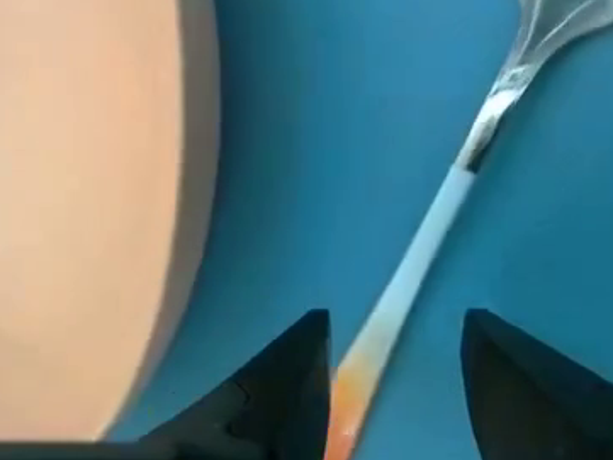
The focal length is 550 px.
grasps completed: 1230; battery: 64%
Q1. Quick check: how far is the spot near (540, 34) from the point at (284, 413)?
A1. 8.8 cm

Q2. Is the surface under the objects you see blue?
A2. Yes, it's blue.

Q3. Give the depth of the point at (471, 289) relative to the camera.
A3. 12.7 cm

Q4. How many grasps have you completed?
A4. 1230 grasps

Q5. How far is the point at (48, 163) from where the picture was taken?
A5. 17.2 cm

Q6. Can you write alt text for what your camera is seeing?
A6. A utensil with a white-to-orange handle lies on a blue surface beside a pale pinkish round object, with dark gripper fingers in front.

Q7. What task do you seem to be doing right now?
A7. I seem to be reaching for a utensil lying on a blue surface.

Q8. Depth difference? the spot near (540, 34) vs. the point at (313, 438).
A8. 2.6 cm

